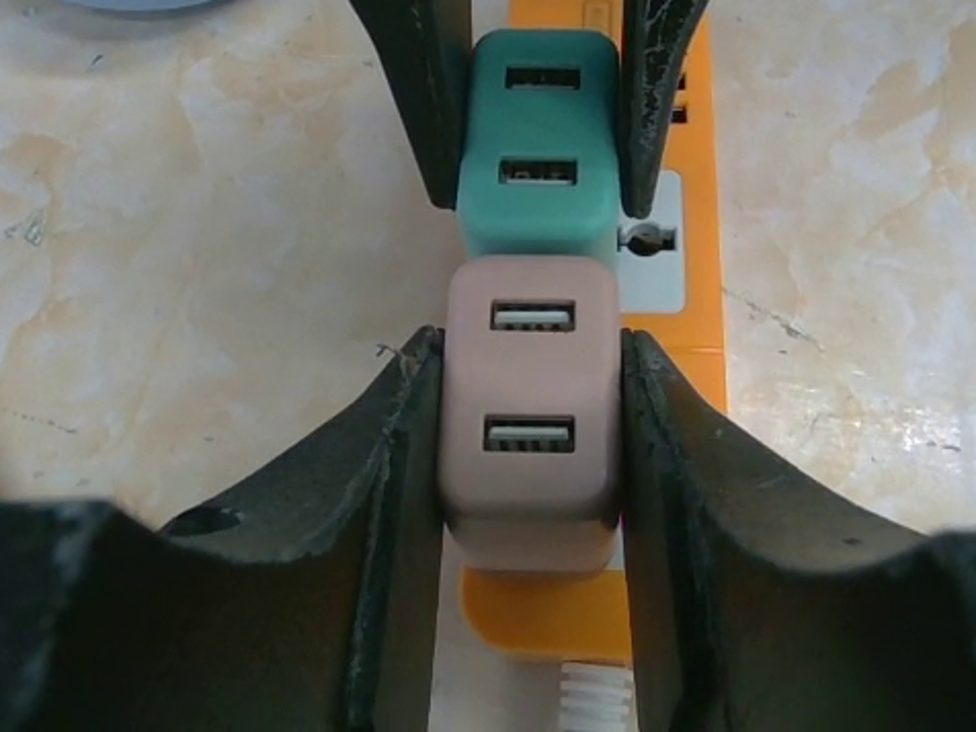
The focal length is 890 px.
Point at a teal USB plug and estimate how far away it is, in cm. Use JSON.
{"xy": [540, 187], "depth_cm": 13.9}
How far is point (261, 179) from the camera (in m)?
0.24
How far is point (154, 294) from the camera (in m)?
0.23
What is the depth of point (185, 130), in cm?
24.9
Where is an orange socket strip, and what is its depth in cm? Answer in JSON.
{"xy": [540, 618], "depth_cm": 15.1}
